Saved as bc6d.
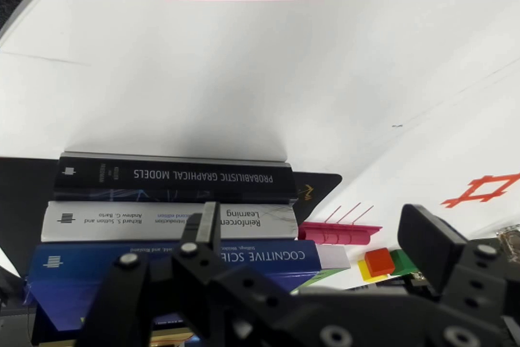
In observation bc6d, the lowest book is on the left.
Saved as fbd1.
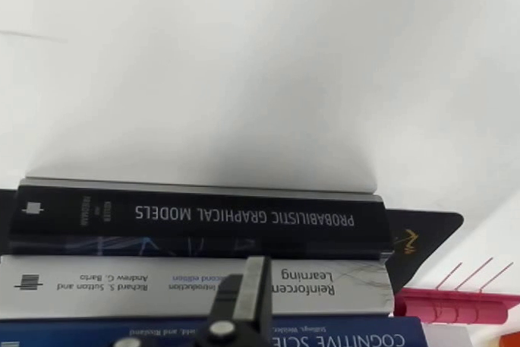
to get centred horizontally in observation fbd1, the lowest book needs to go right.
